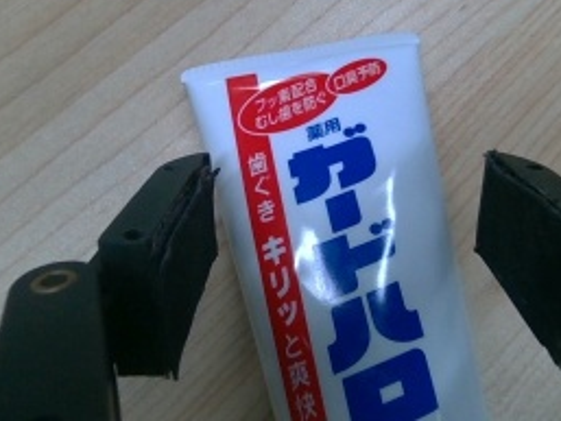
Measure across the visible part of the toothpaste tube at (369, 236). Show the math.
Physical size ≈ 4.8 cm
Endpoints: (236, 260), (445, 223)
Size in the image = √((445 − 236)² + (260 − 223)²) = 212 px
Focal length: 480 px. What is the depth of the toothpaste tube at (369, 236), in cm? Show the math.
Distance from the camera = focal length × physical size ÷ size in the image = 480 × 4.8 ÷ 212 = 10.9 cm
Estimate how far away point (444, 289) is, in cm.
10.9
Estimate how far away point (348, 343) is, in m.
0.103
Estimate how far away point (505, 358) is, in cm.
12.3
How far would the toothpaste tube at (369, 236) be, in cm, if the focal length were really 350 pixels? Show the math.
Distance from the camera = focal length × physical size ÷ size in the image = 350 × 4.8 ÷ 212 = 7.9 cm
